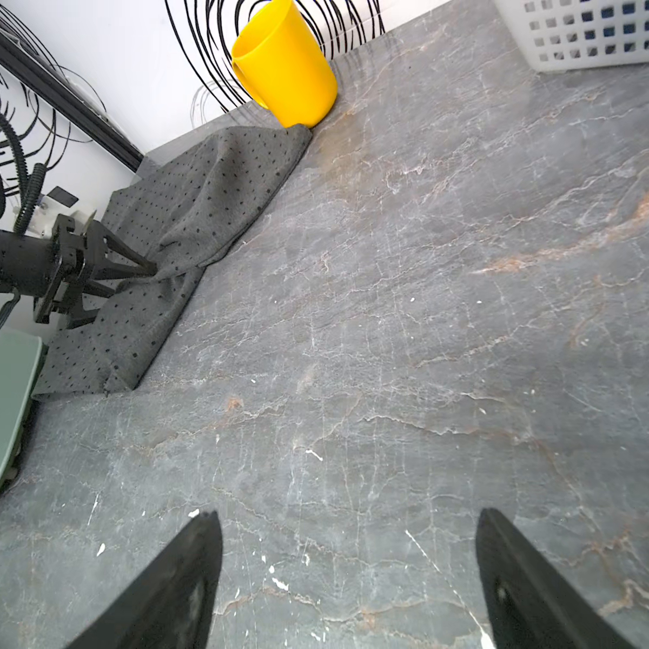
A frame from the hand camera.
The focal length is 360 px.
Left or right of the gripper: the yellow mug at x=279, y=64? To center on the yellow mug at x=279, y=64, the arm must translate left.
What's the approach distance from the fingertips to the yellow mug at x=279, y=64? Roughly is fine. Ignoring sideways offset, the yellow mug at x=279, y=64 is ahead of the fingertips along the tool axis by 15 in.
